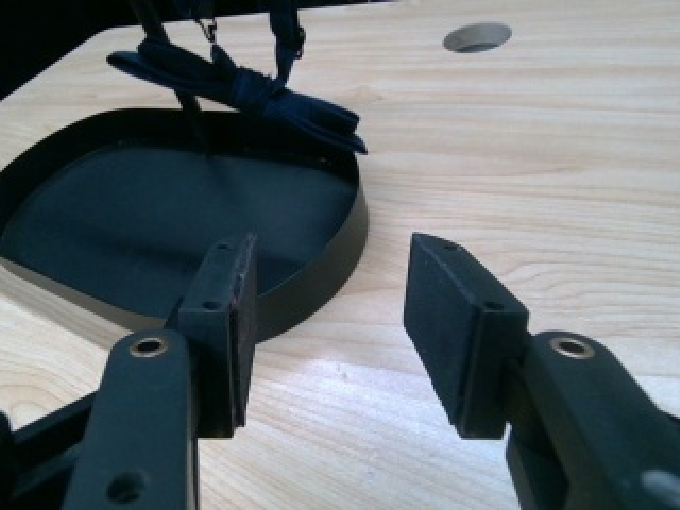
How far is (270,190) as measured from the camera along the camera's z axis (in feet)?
0.94

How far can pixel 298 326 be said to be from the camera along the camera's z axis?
216mm

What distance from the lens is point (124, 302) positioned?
0.812ft

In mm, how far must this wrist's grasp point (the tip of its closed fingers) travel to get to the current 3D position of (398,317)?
103

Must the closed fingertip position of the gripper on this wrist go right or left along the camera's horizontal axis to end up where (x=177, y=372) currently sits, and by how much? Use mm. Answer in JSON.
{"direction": "left", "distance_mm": 20}

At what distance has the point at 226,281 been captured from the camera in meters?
0.08

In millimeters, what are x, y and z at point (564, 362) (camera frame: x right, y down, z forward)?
(31, 15, 68)

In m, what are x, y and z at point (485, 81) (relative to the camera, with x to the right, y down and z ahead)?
(0.098, -0.117, 0.323)

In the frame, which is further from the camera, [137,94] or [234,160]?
[137,94]

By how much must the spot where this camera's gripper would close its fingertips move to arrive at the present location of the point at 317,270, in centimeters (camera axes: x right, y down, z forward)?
(-0.8, 0.1, 9.2)

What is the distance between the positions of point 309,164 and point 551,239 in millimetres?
146

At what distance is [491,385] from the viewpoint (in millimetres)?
80

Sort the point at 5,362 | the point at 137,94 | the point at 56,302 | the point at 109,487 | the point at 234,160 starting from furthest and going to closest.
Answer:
the point at 137,94
the point at 234,160
the point at 56,302
the point at 5,362
the point at 109,487

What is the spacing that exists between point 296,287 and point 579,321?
0.11 m

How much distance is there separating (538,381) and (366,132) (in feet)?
0.86

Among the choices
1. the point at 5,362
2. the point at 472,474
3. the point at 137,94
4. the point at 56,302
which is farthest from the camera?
the point at 137,94

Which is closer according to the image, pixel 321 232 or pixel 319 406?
pixel 319 406

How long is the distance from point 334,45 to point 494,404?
1.308 ft

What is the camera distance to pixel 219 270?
0.281ft

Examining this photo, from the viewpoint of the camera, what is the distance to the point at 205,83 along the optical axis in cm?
19.2

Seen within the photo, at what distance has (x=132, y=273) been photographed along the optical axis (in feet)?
0.86

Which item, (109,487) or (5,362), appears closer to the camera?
(109,487)

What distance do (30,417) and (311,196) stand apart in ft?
0.61

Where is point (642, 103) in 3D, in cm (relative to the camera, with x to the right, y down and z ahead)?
(16.8, -8.5, 27.3)

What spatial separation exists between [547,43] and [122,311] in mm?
330

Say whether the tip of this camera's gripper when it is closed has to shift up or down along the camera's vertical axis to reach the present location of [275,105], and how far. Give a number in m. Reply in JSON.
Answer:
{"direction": "up", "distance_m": 0.074}

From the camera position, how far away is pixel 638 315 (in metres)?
0.19
